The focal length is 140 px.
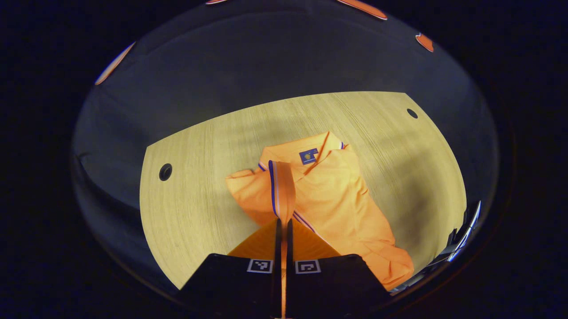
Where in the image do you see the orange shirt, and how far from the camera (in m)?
(337, 199), 0.252 m

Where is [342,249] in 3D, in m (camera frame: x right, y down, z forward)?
(0.111, 0.188, 0.209)

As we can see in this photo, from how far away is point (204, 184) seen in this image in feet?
0.950

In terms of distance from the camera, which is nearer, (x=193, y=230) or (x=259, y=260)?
(x=259, y=260)

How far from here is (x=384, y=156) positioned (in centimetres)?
28.8

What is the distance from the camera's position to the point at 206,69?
0.678ft

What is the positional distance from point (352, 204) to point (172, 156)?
0.498 metres

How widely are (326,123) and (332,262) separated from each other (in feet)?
1.119

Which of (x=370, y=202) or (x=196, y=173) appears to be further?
(x=196, y=173)

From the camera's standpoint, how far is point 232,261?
0.063m

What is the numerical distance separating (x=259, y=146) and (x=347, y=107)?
0.932 feet

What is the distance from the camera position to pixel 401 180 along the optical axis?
0.841 ft

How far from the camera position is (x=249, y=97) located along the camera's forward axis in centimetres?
34.1

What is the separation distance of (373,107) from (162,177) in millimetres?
697

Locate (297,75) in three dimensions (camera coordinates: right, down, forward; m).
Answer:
(0.033, -0.262, 0.303)

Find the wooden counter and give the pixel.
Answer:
[199, 146]

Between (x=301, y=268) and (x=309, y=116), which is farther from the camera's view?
(x=309, y=116)

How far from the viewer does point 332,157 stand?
0.285 m

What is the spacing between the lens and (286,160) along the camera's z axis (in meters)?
0.295
